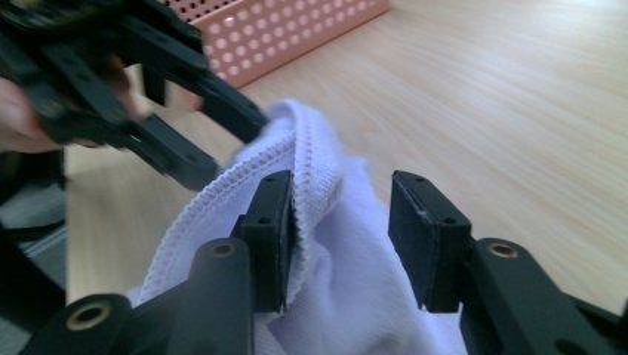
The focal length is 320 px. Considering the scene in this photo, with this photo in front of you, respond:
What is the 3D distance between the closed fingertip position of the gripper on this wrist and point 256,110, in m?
0.08

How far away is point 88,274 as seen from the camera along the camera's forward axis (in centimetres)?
23.8

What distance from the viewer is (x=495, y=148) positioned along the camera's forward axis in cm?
22.5

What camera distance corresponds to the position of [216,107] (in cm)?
16.7

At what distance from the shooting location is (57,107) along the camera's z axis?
132 mm

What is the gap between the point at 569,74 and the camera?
25.4 centimetres

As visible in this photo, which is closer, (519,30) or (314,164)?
(314,164)

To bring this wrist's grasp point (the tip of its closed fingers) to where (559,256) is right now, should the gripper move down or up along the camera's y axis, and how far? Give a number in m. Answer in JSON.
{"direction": "down", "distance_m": 0.036}

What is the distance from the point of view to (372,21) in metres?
0.38

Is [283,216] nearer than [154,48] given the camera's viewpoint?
Yes

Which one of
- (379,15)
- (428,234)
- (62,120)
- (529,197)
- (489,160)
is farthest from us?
(379,15)

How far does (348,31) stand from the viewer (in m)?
0.38

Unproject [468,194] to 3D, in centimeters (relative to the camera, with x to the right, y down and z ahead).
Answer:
(10.0, 1.1, 20.7)

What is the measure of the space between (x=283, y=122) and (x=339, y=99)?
15.9 cm

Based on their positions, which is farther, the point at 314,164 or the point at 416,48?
the point at 416,48

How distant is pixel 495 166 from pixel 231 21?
261 mm

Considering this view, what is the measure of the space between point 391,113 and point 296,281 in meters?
0.21

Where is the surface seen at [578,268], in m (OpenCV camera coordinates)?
(0.137, 0.048, 0.166)

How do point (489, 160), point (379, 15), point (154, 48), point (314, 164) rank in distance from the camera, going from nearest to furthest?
point (314, 164) → point (154, 48) → point (489, 160) → point (379, 15)

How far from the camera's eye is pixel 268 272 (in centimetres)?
7.1

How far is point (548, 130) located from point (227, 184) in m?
0.23

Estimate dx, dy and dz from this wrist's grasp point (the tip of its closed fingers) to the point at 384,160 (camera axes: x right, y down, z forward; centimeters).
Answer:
(4.4, -1.9, 12.9)

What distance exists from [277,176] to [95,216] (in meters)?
0.26

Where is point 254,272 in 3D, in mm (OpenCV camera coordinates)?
(-13, 20, 68)

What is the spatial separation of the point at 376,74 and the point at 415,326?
0.784 feet

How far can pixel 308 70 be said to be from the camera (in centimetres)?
34.5

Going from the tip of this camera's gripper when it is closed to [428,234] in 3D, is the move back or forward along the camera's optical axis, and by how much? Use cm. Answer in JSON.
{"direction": "back", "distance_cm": 3.8}
